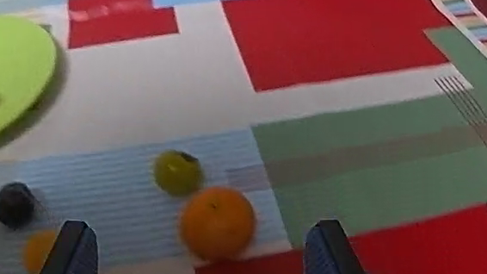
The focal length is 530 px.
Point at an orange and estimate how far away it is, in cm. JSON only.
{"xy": [218, 214], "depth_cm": 26.8}
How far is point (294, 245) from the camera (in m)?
0.285
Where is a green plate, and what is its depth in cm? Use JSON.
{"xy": [13, 55], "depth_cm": 45.1}
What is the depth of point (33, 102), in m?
0.380
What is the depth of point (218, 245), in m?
0.266
